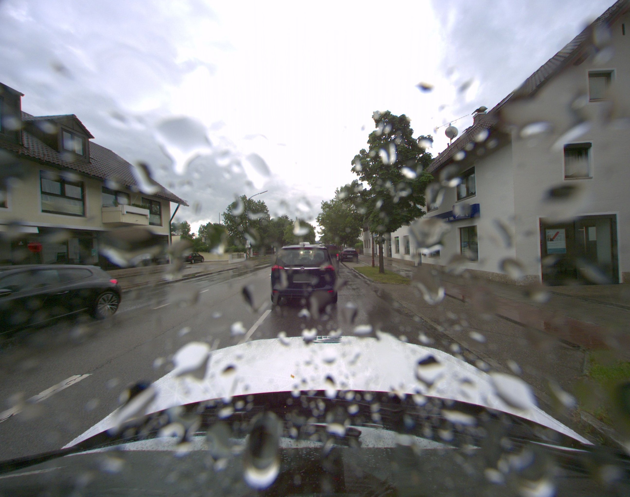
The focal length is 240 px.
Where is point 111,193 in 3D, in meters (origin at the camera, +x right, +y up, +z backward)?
(-14.73, 3.73, -16.70)

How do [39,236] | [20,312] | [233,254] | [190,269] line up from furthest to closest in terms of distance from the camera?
[233,254] → [190,269] → [39,236] → [20,312]

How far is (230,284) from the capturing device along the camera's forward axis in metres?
10.5

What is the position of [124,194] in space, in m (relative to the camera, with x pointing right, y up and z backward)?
(-14.40, 3.86, -17.40)

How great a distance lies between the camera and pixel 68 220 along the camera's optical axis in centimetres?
1338

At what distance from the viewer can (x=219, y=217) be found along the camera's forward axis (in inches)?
1387

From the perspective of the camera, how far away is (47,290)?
4.59 meters

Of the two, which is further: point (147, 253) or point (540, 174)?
point (147, 253)

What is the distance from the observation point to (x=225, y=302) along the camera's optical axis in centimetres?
660

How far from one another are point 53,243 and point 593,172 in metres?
37.1

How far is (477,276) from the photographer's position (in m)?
10.2

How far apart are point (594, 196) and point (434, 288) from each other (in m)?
6.07

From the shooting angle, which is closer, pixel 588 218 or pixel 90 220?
pixel 588 218

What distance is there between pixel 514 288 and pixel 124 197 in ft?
78.2

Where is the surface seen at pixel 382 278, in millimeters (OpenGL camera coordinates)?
(2799, -1399, -10508)

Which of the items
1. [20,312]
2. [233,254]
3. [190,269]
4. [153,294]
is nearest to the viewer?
[20,312]

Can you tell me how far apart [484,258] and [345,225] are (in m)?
27.2

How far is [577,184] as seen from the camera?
7.98m

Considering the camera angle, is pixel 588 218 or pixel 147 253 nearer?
pixel 588 218

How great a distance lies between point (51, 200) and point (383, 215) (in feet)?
59.8

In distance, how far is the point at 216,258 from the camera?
3407cm

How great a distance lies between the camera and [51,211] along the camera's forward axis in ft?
41.7

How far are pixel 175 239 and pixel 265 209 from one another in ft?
49.0
